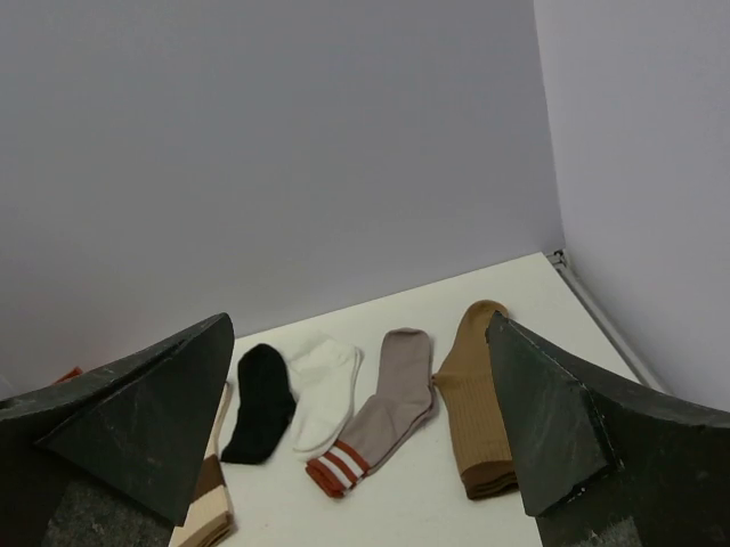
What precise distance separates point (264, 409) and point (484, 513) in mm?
362

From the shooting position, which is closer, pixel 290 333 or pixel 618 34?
pixel 618 34

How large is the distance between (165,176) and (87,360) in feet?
1.588

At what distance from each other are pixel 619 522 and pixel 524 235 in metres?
0.787

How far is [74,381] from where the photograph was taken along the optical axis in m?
0.091

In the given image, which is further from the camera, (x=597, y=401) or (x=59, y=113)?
(x=59, y=113)

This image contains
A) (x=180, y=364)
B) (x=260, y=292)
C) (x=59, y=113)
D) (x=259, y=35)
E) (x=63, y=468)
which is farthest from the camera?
(x=260, y=292)

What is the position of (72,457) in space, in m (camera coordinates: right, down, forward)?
(-0.049, 0.030, 0.072)

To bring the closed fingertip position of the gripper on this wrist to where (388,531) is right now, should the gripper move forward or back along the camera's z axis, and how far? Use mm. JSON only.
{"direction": "forward", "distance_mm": 333}

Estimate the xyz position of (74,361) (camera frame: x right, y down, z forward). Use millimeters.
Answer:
(-638, 193, 943)

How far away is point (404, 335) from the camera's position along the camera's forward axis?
72.2 centimetres

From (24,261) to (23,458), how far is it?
95.4 cm

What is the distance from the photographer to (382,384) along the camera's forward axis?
2.172 feet

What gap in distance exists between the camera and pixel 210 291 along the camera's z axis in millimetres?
858

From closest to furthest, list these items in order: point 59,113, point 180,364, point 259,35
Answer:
point 180,364 < point 259,35 < point 59,113

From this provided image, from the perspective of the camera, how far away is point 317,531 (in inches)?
20.00

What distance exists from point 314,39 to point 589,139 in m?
0.403

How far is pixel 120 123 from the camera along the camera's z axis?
0.689 meters

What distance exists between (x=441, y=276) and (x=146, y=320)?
0.592 m

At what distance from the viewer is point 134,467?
9.0 cm

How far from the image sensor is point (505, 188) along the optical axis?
76.7 cm

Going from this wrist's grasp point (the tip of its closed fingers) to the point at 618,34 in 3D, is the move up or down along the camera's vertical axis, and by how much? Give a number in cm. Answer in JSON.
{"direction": "up", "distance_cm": 25.5}

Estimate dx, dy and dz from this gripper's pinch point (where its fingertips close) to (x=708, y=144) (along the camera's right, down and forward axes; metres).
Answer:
(0.278, -0.122, 0.212)

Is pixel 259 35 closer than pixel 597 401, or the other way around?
pixel 597 401

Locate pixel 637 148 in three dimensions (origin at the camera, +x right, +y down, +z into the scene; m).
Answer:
(0.278, -0.130, 0.471)

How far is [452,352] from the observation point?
0.669m

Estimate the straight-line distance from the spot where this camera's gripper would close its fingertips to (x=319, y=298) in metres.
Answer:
0.732
